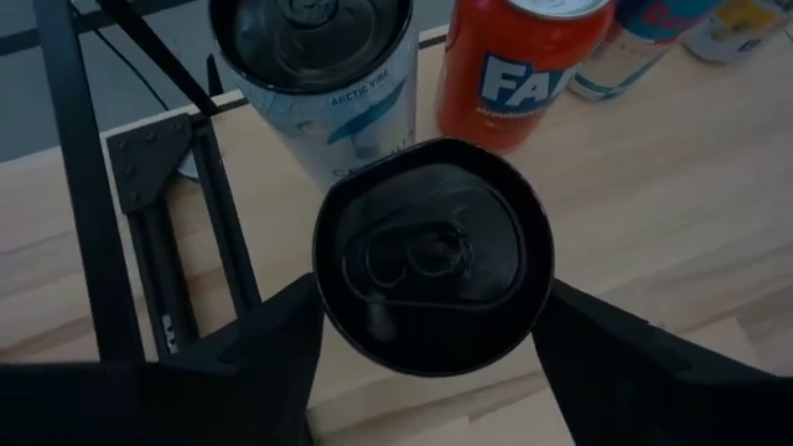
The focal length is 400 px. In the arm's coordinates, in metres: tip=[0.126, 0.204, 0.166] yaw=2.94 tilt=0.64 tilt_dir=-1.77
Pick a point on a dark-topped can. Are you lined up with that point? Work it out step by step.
Dark-topped can: at (431, 269)
Spot straight below the gripper: (436, 296)
Gap right in the picture: about -0.002 m
Gap up in the picture: about 0.004 m
Picture right, in the arm's axes = (cos(yaw), sin(yaw)) = (cos(2.94), sin(2.94)) = (-0.980, 0.200)
Picture up, in the arm's axes = (-sin(yaw), cos(yaw)) = (-0.200, -0.980)
Move = gap right * picture right + gap up * picture up = -0.002 * (-0.980, 0.200) + 0.004 * (-0.200, -0.980) = (0.001, -0.004) m
Goal = tip + move = (0.126, 0.204) + (0.001, -0.004) = (0.127, 0.200) m
Length of the move = sqrt(0.001^2 + (-0.004)^2) = 0.004 m
Lined up (within 0.02 m)? 0.004 < 0.02, so yes
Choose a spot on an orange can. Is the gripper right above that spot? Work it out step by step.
Orange can: at (518, 65)
Spot straight below the gripper: (436, 296)
Gap right in the picture: about 0.038 m
Gap up in the picture: about 0.097 m
Picture right, in the arm's axes = (cos(yaw), sin(yaw)) = (cos(2.94), sin(2.94)) = (-0.980, 0.200)
Picture up, in the arm's axes = (-sin(yaw), cos(yaw)) = (-0.200, -0.980)
Move = gap right * picture right + gap up * picture up = 0.038 * (-0.980, 0.200) + 0.097 * (-0.200, -0.980) = (-0.057, -0.087) m
Goal = tip + move = (0.126, 0.204) + (-0.057, -0.087) = (0.069, 0.117) m
Length of the move = sqrt((-0.057)^2 + (-0.087)^2) = 0.104 m
Lined up (within 0.02 m)? 0.104 >= 0.02, so no
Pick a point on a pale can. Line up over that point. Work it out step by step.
Pale can: at (325, 68)
Spot straight below the gripper: (436, 296)
Gap right in the picture: about -0.029 m
Gap up in the picture: about 0.055 m
Picture right, in the arm's axes = (cos(yaw), sin(yaw)) = (cos(2.94), sin(2.94)) = (-0.980, 0.200)
Picture up, in the arm's axes = (-sin(yaw), cos(yaw)) = (-0.200, -0.980)
Move = gap right * picture right + gap up * picture up = -0.029 * (-0.980, 0.200) + 0.055 * (-0.200, -0.980) = (0.017, -0.060) m
Goal = tip + move = (0.126, 0.204) + (0.017, -0.060) = (0.143, 0.144) m
Length of the move = sqrt(0.017^2 + (-0.060)^2) = 0.062 m
Lined up before the move (within 0.02 m)? 0.062 >= 0.02, so no
